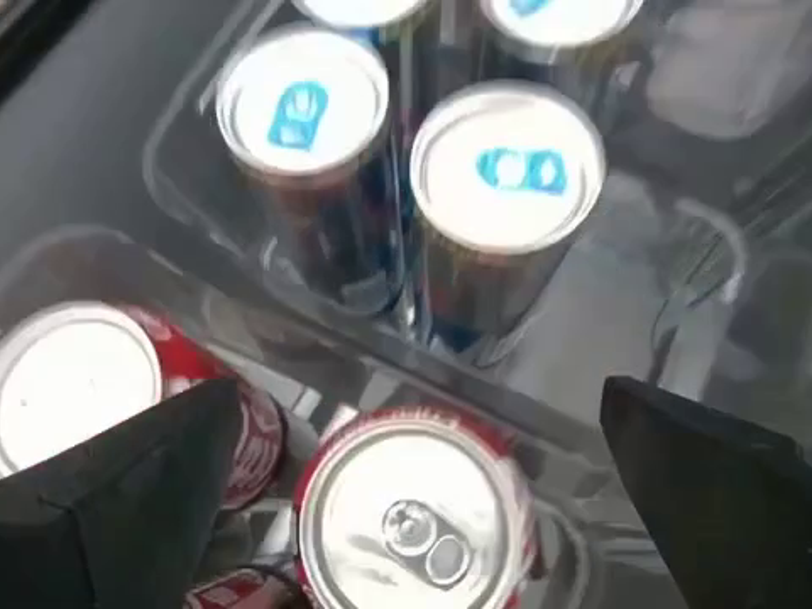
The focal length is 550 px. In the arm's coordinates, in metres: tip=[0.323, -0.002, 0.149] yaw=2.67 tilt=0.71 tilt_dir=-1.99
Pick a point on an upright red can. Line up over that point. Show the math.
Upright red can: at (415, 515)
Going straight down, the gripper lands at: (423, 428)
Offset right in the image ≈ -0.003 m
Offset up in the image ≈ -0.021 m
Image right, in the arm's axes = (cos(yaw), sin(yaw)) = (cos(2.67), sin(2.67)) = (-0.891, 0.454)
Image up, in the arm's axes = (-sin(yaw), cos(yaw)) = (-0.454, -0.891)
Move = offset right × image right + offset up × image up = -0.003 × (-0.891, 0.454) + (-0.021) × (-0.454, -0.891) = (0.012, 0.017) m
Target = tip + move = (0.323, -0.002) + (0.012, 0.017) = (0.335, 0.015) m
Distance to move = √(0.012² + 0.017²) = 0.021 m
Lined up to begin with (within 0.02 m)? 0.021 ≥ 0.02, so no
